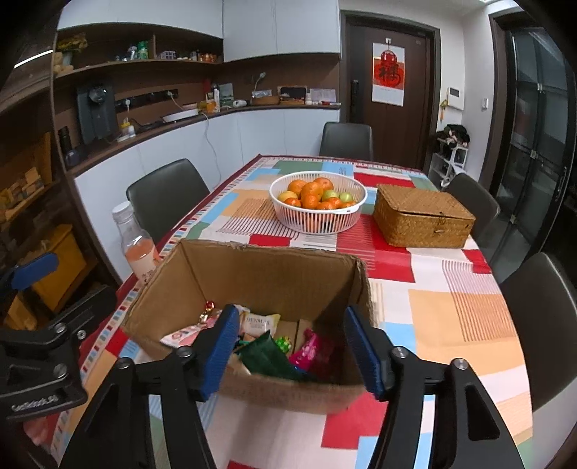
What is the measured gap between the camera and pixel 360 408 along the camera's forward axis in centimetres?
22.8

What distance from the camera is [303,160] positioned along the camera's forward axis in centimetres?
104.0

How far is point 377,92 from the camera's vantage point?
1.710 m

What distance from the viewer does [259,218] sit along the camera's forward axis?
23.61 inches

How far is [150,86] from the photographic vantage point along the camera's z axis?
1.073 metres

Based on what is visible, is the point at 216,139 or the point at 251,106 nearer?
the point at 216,139

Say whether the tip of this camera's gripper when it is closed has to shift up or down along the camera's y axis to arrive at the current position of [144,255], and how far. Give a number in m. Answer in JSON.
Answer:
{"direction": "up", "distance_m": 0.025}

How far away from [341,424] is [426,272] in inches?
13.76

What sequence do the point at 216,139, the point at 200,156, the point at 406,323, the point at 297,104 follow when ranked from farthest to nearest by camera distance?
the point at 297,104 → the point at 216,139 → the point at 200,156 → the point at 406,323

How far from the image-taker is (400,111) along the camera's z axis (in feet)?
5.794

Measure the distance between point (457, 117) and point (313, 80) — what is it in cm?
148.2

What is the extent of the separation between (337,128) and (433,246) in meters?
1.334

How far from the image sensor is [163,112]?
1.312 meters

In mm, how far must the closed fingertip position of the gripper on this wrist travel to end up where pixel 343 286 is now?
154

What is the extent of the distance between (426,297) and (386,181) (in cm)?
60.5

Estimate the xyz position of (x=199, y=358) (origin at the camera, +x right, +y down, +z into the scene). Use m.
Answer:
(-0.036, 0.043, 0.074)

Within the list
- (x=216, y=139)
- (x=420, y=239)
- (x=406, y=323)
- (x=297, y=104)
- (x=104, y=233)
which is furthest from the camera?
(x=297, y=104)

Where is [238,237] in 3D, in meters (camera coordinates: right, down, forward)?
(-0.129, -0.025, 0.522)

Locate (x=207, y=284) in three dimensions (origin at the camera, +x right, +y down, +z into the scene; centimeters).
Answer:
(-12.7, 5.5, 31.5)

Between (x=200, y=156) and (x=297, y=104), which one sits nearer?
(x=200, y=156)

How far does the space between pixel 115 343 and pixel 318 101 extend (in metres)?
2.154

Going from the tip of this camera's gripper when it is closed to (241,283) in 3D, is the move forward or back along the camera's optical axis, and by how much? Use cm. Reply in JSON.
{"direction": "forward", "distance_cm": 16.8}

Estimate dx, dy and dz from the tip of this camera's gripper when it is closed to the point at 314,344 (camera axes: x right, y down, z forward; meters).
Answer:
(0.029, 0.091, 0.147)

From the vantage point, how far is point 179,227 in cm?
56.6

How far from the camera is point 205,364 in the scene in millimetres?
71

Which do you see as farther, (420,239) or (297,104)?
(297,104)

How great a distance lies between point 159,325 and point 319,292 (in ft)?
0.683
